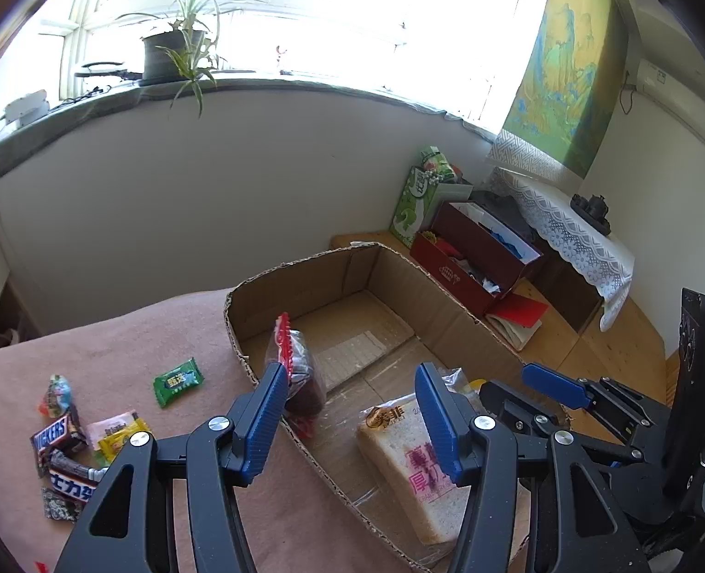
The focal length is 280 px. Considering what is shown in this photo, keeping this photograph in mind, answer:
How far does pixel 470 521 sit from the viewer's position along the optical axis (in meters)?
0.04

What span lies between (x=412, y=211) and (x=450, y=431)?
0.83m

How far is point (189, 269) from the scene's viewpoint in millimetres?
638

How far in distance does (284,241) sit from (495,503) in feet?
2.51

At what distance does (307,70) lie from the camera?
1.03m

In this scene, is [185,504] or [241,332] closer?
[185,504]

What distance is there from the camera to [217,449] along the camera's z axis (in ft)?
0.21

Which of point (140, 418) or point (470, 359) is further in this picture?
point (470, 359)

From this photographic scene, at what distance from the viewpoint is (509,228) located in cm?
78.2

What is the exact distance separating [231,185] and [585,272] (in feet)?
3.61

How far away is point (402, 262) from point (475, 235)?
55.0 cm

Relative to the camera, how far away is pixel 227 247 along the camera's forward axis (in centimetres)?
66.2

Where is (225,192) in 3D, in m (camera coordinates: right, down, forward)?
(-0.283, -0.212, 0.566)

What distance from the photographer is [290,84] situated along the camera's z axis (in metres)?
0.47

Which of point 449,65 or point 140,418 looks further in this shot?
point 449,65

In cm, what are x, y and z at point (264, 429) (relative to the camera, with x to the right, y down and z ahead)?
(-2.8, 4.5, 7.9)

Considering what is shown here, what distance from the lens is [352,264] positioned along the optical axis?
0.27m

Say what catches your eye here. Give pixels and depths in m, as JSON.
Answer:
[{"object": "bagged bread loaf", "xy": [403, 459], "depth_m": 0.150}, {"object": "open cardboard box", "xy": [311, 284], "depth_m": 0.251}, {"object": "green candy", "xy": [179, 382], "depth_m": 0.182}]
